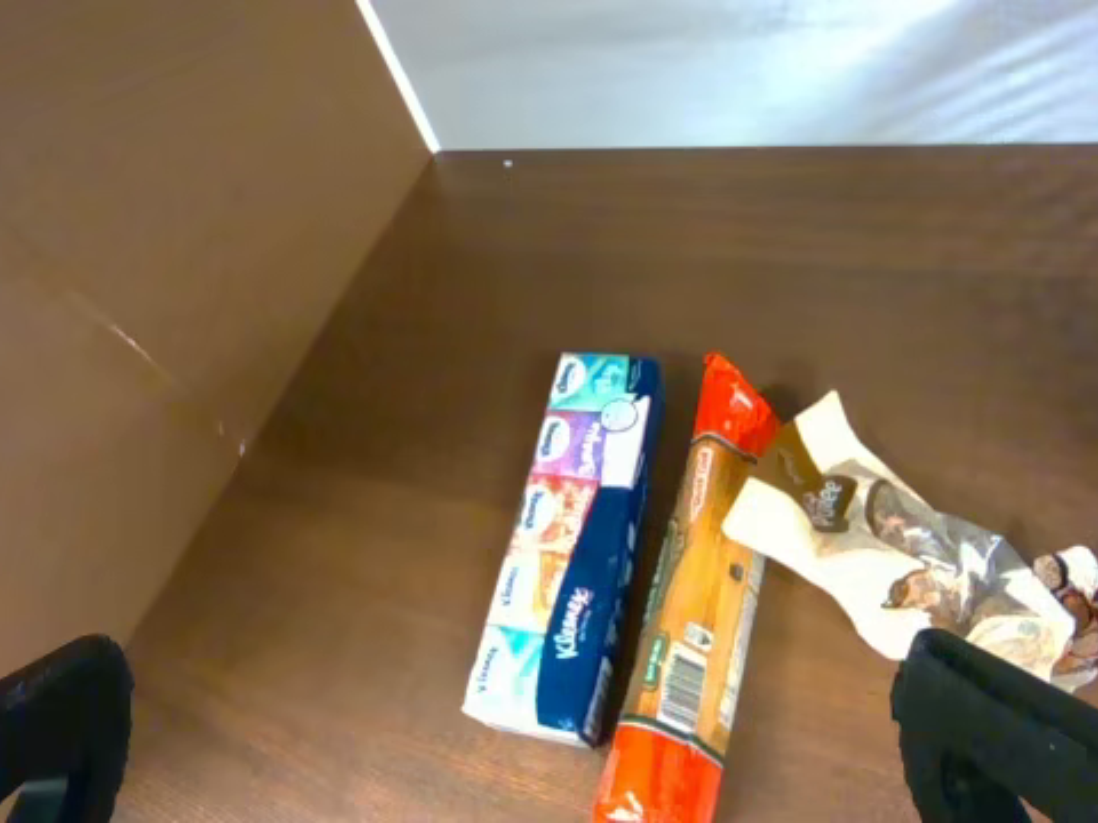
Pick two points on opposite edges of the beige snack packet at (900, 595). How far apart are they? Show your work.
Actual size ≈ 9.2 cm
Edges: (863, 638), (964, 522)
Size in pixels = √((964 - 863)² + (638 - 522)²) = 154 px
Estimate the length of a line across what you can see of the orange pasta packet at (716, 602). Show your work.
Actual size ≈ 6.5 cm
Edges: (652, 586), (754, 612)
Size in pixels = √((754 - 652)² + (612 - 586)²) = 105 px
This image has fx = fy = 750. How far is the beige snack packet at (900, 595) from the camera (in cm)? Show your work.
Distance from the camera = focal length · actual size / size in pixels = 750 · 9.2 / 154 = 44.8 cm
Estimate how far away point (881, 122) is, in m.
0.648
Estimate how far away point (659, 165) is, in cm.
74.4
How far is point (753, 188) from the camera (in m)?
0.684
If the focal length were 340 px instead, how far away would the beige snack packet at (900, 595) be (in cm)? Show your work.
Distance from the camera = focal length · actual size / size in pixels = 340 · 9.2 / 154 = 20.3 cm
